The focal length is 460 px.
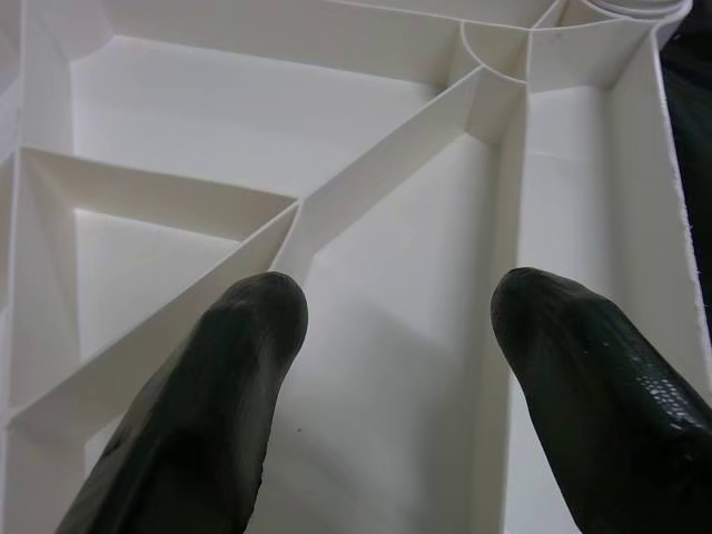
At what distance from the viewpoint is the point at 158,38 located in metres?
0.231

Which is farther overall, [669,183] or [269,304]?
[669,183]

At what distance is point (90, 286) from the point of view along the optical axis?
15.8 centimetres

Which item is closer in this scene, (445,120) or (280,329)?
(280,329)

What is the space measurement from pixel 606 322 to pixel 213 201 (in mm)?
127

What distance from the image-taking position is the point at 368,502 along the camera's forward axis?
0.131 m

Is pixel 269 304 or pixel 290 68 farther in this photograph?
pixel 290 68

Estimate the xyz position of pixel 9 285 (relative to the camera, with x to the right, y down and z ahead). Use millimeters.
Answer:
(-98, 5, 124)

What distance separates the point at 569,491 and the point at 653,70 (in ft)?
0.623

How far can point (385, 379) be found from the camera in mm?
152

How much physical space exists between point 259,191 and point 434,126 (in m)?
0.082

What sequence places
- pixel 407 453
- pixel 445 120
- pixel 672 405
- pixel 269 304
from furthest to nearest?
pixel 445 120, pixel 407 453, pixel 269 304, pixel 672 405

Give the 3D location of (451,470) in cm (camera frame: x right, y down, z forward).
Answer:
(2.7, 6.1, 13.3)

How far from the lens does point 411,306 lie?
167 mm

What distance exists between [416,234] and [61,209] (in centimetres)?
13.5

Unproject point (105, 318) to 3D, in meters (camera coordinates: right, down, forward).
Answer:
(-0.086, 0.018, 0.151)

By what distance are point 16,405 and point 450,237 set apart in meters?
0.149

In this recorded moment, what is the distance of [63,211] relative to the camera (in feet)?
0.546

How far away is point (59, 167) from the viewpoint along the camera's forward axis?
15.4cm

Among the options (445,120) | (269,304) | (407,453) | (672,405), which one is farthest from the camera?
(445,120)

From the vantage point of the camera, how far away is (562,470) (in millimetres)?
74

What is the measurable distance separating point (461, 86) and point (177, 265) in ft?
0.427

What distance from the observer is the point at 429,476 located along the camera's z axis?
0.133 m
